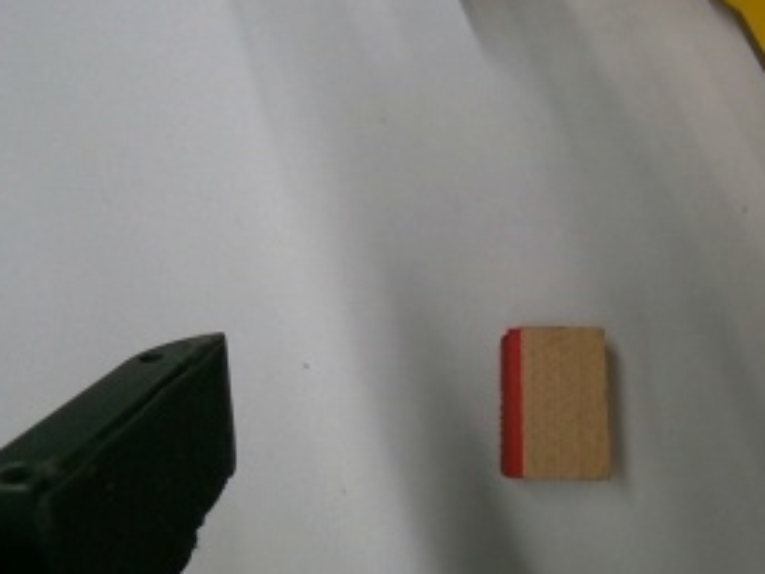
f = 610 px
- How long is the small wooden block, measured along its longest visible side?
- I make the small wooden block about 34 millimeters.
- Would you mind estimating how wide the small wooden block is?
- I'd say 24 millimeters.
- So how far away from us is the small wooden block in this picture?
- I'd say 145 millimeters.
